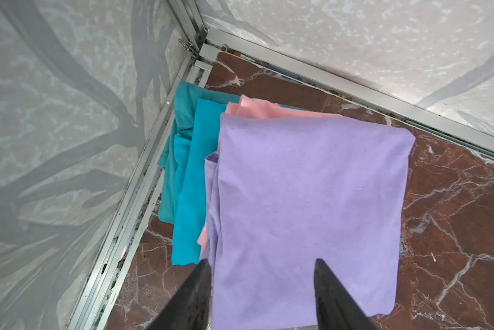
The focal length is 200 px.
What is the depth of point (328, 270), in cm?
8.3
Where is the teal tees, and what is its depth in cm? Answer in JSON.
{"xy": [190, 177], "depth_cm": 23.8}
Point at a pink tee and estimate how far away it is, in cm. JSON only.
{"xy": [256, 108], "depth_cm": 24.3}
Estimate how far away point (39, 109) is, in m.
0.19
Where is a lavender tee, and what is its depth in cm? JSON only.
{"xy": [308, 201], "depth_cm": 22.2}
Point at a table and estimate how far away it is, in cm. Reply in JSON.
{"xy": [473, 226], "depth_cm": 28.6}
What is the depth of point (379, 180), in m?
0.23
